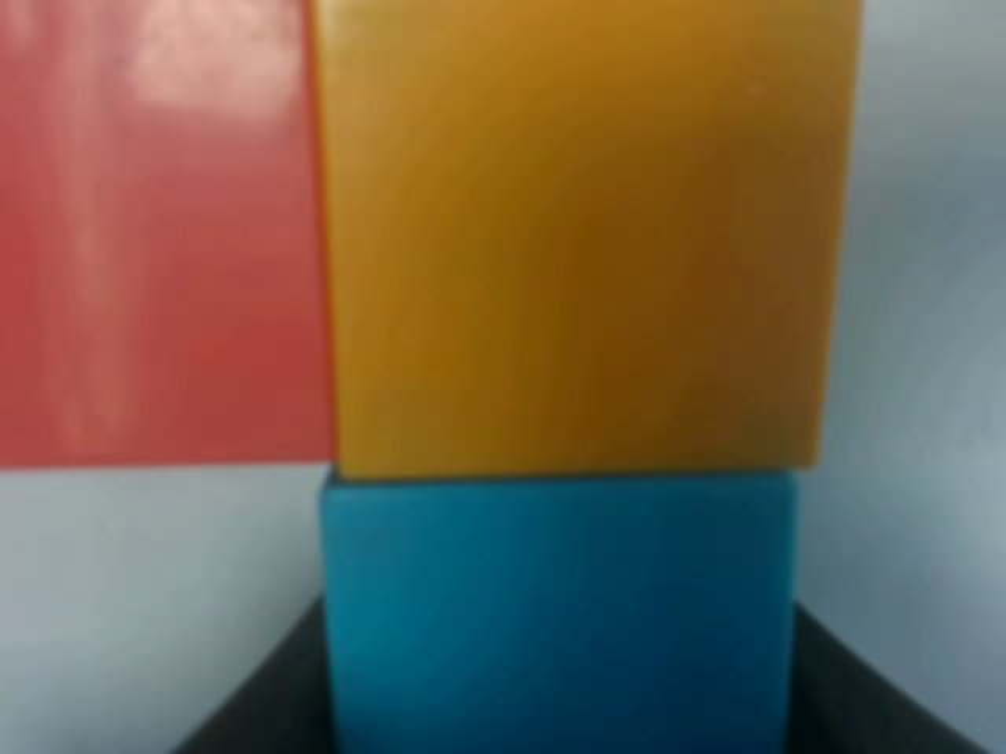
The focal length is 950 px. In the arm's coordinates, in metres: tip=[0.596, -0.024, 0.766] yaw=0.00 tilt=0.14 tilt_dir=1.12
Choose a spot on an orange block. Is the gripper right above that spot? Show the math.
Orange block: at (557, 302)
Where the gripper would land: (526, 616)
Error right in the image ≈ 0.000 m
Error up in the image ≈ 0.044 m
Image right, in the arm's axes = (cos(yaw), sin(yaw)) = (cos(0.00), sin(0.00)) = (1.000, 0.000)
Image up, in the arm's axes = (-sin(yaw), cos(yaw)) = (0.000, 1.000)
Move = error right × image right + error up × image up = 0.000 × (1.000, 0.000) + 0.044 × (0.000, 1.000) = (0.000, 0.044) m
Target = tip + move = (0.596, -0.024) + (0.000, 0.044) = (0.596, 0.020) m
Length of the move = √(0.000² + 0.044²) = 0.044 m
Lined up (within 0.02 m)? 0.044 ≥ 0.02, so no
